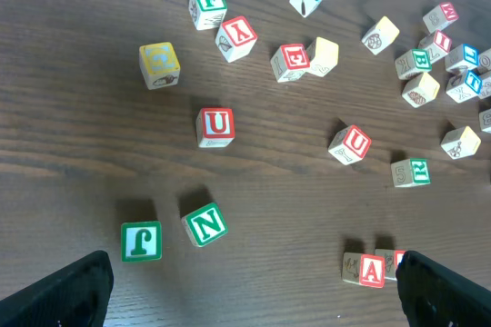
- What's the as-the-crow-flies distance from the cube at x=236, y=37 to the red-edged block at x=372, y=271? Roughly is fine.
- 28 cm
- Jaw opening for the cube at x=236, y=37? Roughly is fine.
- 4 cm
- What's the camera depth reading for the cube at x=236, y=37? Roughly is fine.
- 31 cm
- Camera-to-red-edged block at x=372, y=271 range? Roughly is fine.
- 30 cm
